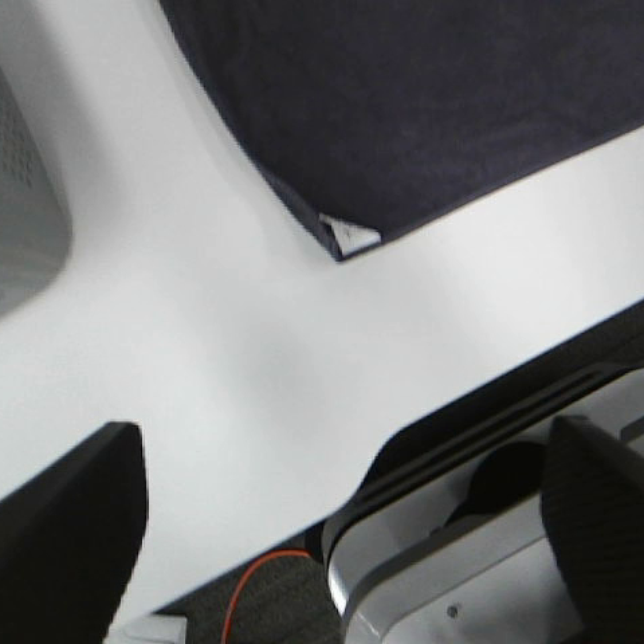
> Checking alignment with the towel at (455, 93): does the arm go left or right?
right
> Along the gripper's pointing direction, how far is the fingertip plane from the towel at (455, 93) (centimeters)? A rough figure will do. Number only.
33
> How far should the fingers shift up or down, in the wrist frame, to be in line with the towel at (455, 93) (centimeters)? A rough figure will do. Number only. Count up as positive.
+4
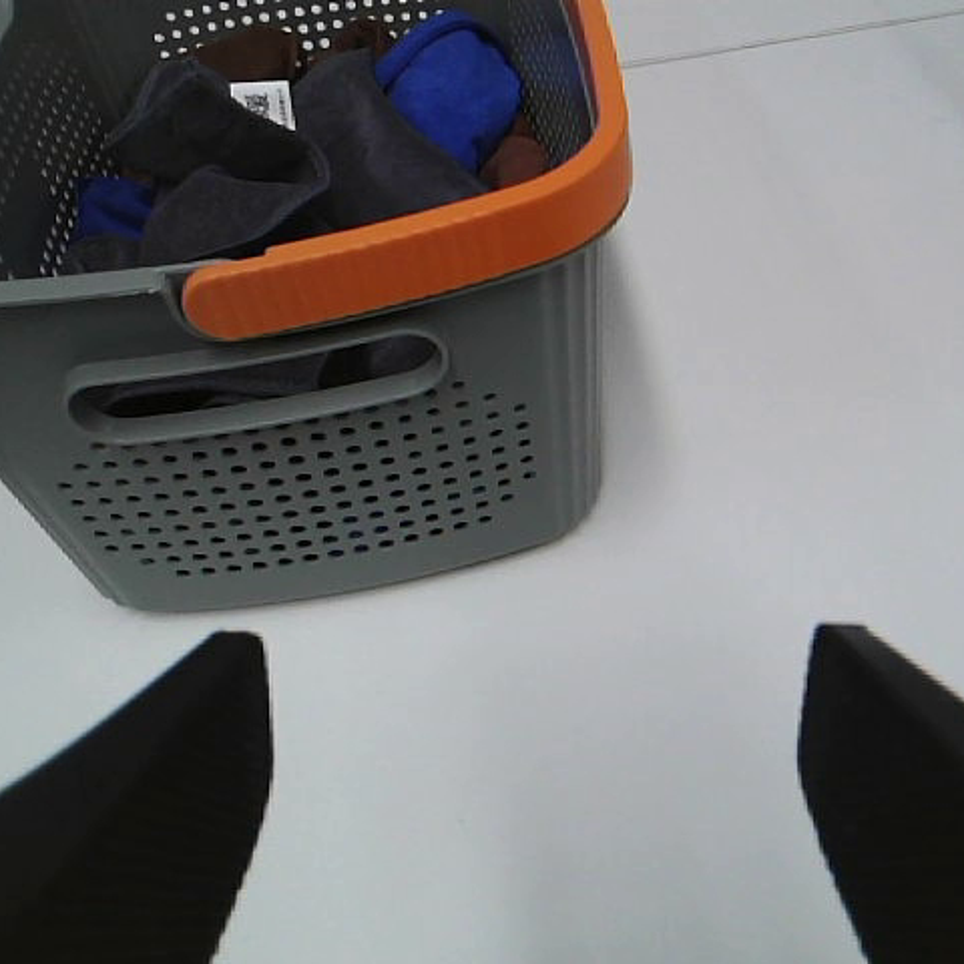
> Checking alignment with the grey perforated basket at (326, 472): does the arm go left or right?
left
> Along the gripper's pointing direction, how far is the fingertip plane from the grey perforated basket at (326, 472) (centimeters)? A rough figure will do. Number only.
23
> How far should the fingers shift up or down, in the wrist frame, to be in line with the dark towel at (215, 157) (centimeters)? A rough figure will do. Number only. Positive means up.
+3
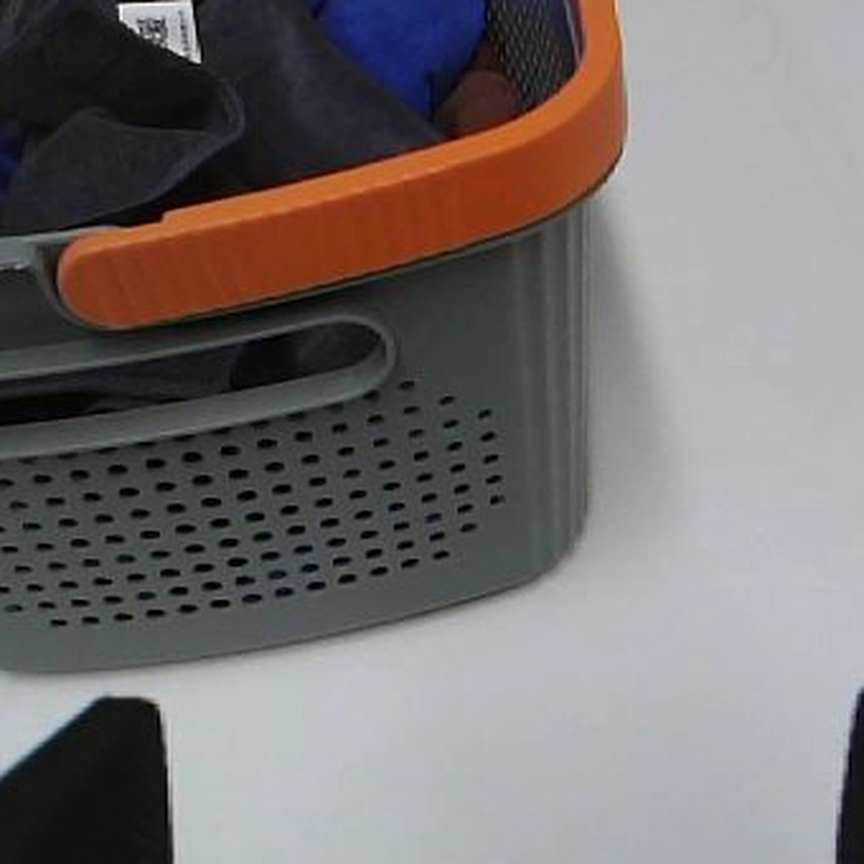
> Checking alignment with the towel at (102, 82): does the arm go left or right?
left
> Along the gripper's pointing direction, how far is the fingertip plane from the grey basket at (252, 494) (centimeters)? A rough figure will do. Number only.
23
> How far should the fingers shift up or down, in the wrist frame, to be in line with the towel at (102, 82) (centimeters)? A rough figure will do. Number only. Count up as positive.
+4
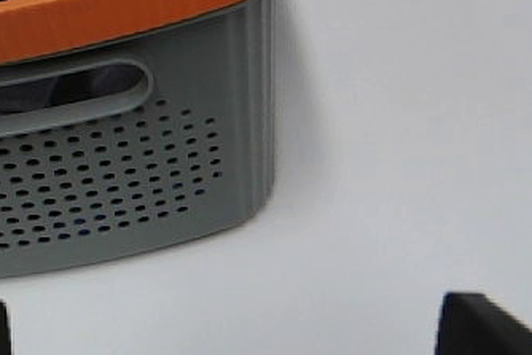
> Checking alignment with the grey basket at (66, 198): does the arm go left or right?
left
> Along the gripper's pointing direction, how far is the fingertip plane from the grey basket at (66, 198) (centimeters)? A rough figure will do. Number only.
24
